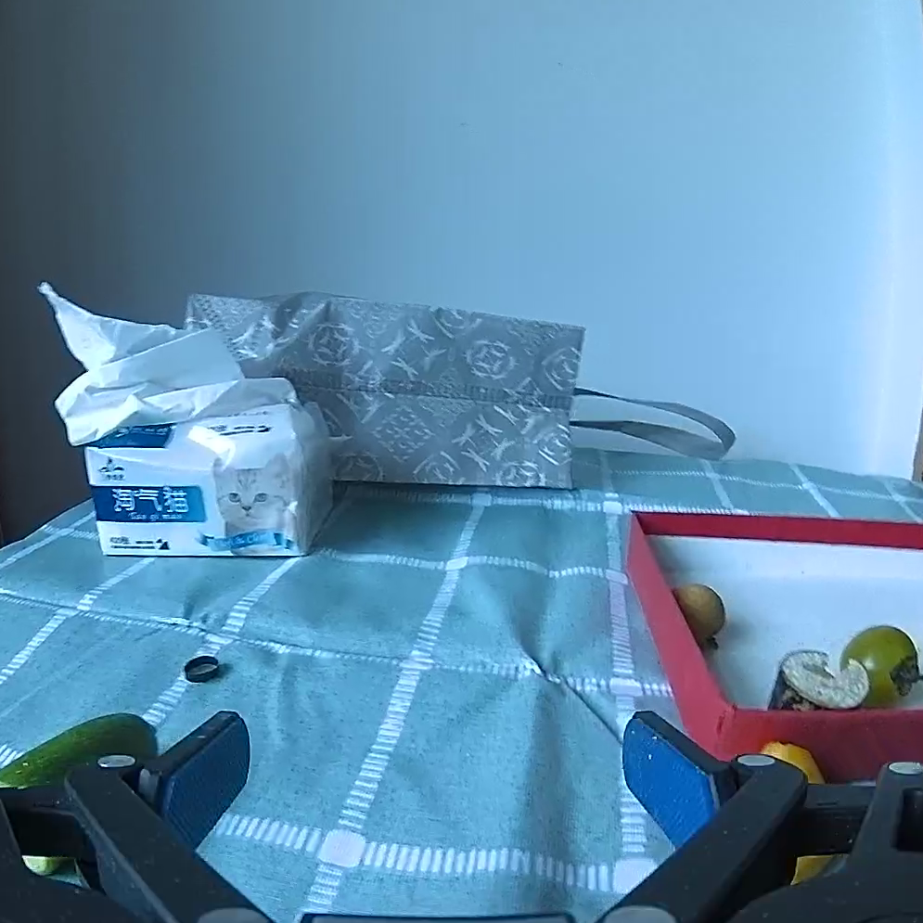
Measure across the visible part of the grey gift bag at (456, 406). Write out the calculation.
True span ≈ 12.0 cm
Edges: (448, 483), (468, 312)
Span in the image = √((468 - 448)² + (483 - 312)²) = 172 px
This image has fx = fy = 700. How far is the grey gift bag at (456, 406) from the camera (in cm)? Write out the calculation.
Depth = focal length × true span / span in the image = 700 × 12.0 / 172 = 48.8 cm
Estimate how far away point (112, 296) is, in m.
0.79
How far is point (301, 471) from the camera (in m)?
0.37
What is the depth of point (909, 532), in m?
0.36
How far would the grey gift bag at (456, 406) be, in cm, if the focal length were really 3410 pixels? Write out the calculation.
Depth = focal length × true span / span in the image = 3410 × 12.0 / 172 = 237.9 cm
